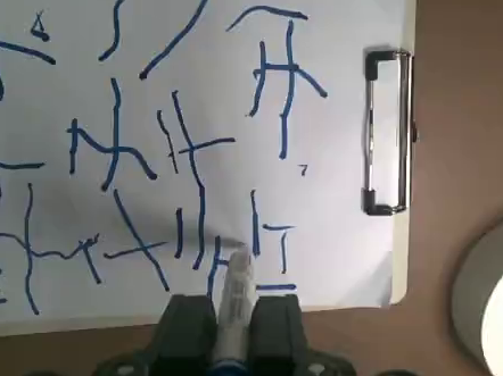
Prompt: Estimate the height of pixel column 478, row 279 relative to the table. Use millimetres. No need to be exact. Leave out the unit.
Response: 20

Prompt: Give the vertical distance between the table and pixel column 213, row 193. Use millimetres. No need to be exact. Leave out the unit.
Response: 0

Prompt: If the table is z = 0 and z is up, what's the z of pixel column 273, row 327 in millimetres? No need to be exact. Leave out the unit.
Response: 140

